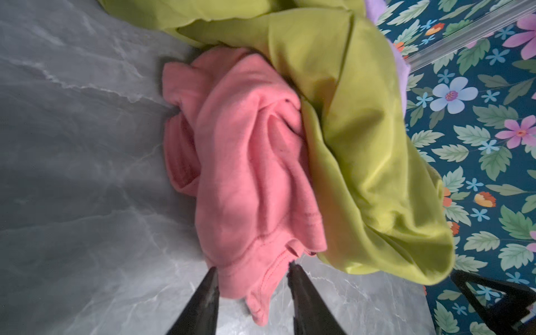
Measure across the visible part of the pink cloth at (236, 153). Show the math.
Actual size ≈ 21.2 cm
Endpoints: (216, 47), (267, 319)
Apparent size = √((267 − 216)² + (319 − 47)²) = 277 px
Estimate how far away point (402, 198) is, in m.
0.14
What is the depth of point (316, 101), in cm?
13.7
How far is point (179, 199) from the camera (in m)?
0.15
